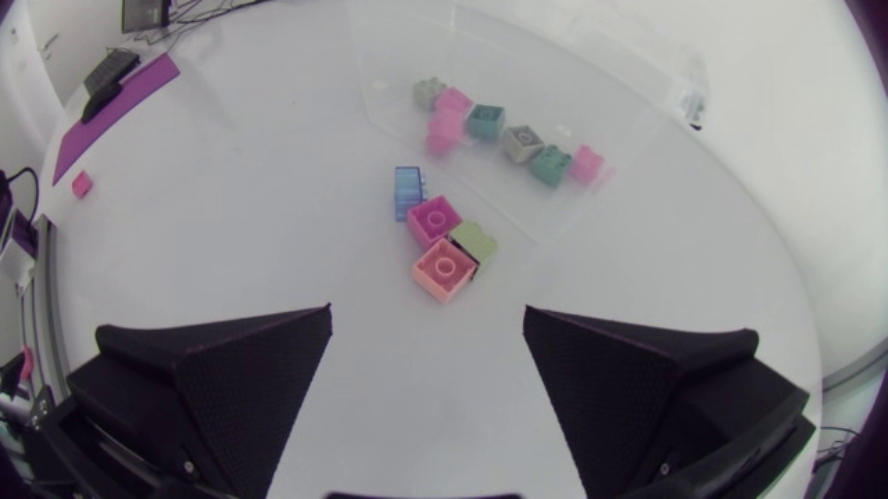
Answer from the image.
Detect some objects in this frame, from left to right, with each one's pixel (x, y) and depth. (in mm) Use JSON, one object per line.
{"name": "blue toy block", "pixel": [410, 187], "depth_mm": 236}
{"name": "teal toy block", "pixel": [426, 93], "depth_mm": 223}
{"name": "pink toy block", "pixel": [430, 221], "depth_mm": 236}
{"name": "pink toy block", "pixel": [443, 270], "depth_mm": 218}
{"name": "pink toy block", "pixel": [446, 128], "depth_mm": 239}
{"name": "magenta toy block", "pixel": [446, 122], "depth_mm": 233}
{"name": "pink toy block", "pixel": [451, 97], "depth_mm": 207}
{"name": "teal toy block", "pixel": [468, 236], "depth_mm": 216}
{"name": "teal toy block", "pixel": [486, 122], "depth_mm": 204}
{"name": "teal toy block", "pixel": [550, 165], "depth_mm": 192}
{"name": "pink toy block", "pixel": [586, 165], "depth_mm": 170}
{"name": "clear plastic container", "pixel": [591, 89], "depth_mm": 127}

